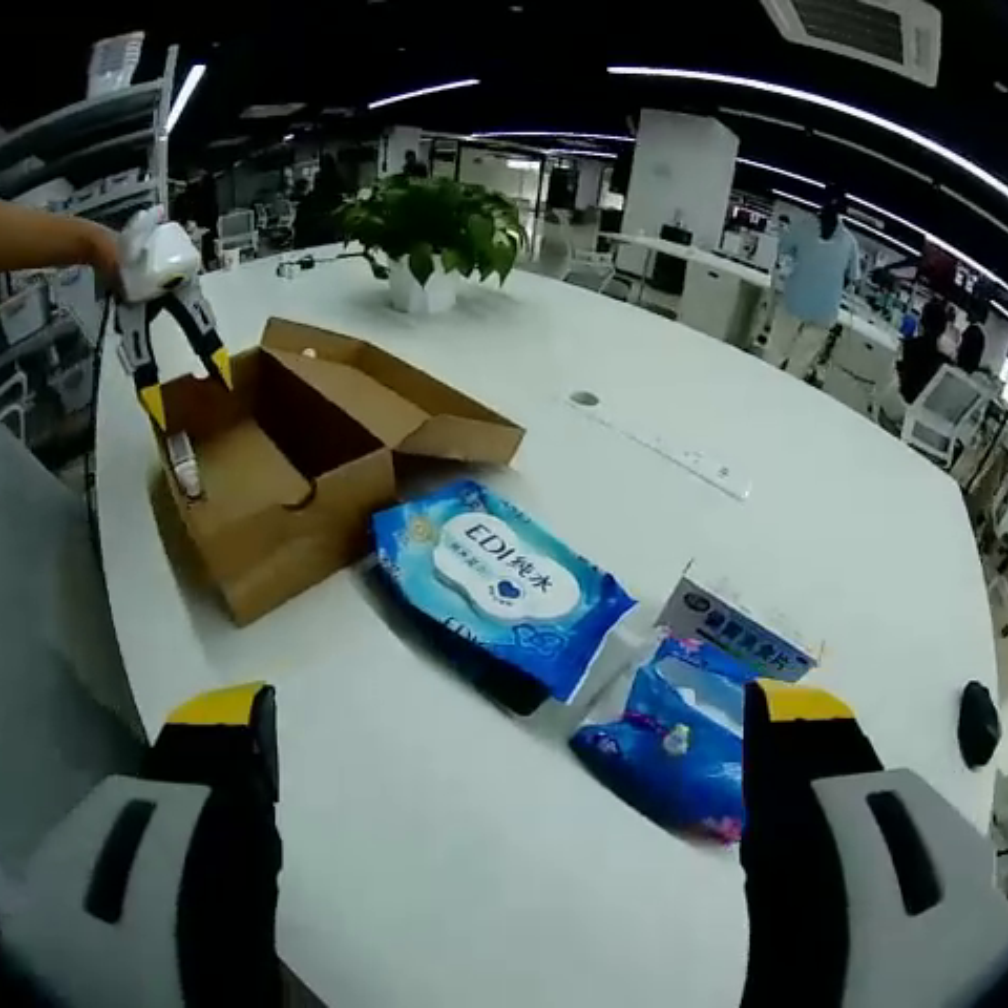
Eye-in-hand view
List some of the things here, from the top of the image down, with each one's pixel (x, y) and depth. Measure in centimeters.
1. office chair: [238, 229]; 378.0 cm
2. potted green plant: [425, 236]; 67.4 cm
3. office chair: [591, 276]; 276.2 cm
4. cardboard box: [295, 460]; 42.2 cm
5. white power strip: [721, 475]; 48.0 cm
6. blue wet wipe pack: [463, 555]; 29.9 cm
7. cardboard box: [702, 605]; 27.1 cm
8. blue wet wipe pack: [675, 750]; 19.1 cm

